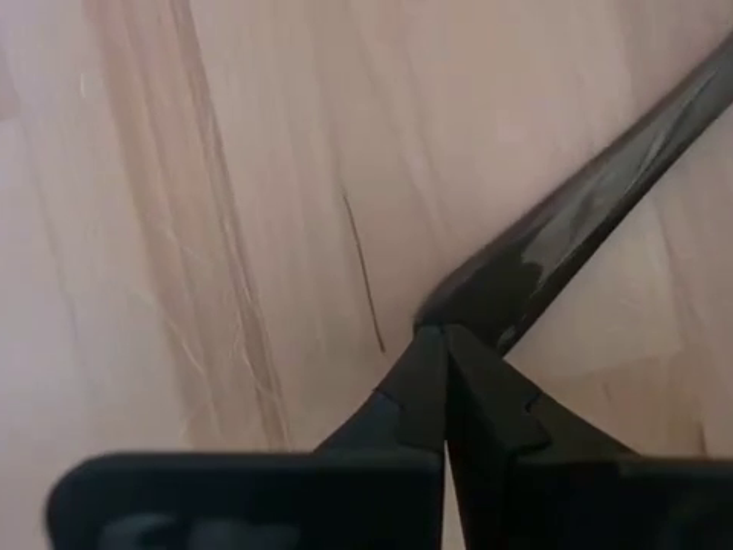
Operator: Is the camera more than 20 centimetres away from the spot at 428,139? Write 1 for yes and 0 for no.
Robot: 0
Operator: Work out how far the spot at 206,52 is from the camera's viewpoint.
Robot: ~11.1 centimetres
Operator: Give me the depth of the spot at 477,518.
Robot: ~7.7 centimetres
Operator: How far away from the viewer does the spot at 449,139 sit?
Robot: ~10.2 centimetres
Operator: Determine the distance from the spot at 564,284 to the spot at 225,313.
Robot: ~7.4 centimetres
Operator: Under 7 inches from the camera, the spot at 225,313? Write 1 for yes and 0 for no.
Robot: 1
